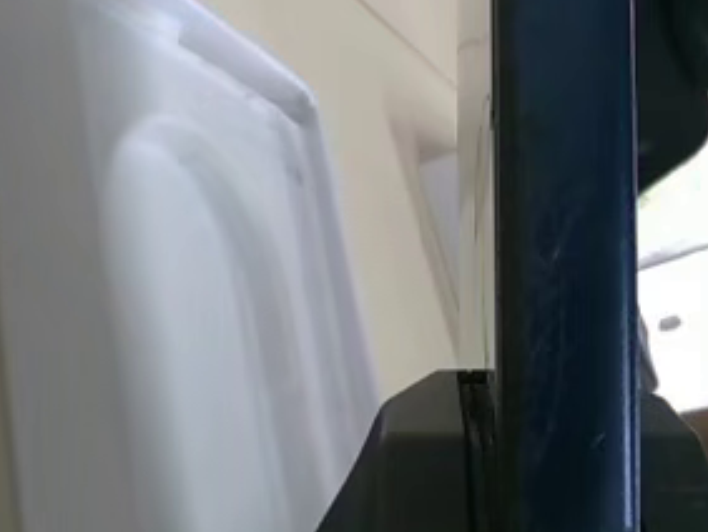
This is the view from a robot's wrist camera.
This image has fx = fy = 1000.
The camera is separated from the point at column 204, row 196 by 22.9 cm.
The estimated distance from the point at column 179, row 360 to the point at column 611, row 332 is 14.7 cm.
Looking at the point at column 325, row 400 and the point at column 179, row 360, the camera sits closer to the point at column 179, row 360.
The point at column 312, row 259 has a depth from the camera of 25.7 cm.
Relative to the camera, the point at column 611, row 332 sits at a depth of 6.2 cm.
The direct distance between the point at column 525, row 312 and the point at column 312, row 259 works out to 19.6 cm.
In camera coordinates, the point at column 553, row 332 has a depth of 6.2 cm.
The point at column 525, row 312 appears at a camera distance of 6.2 cm.
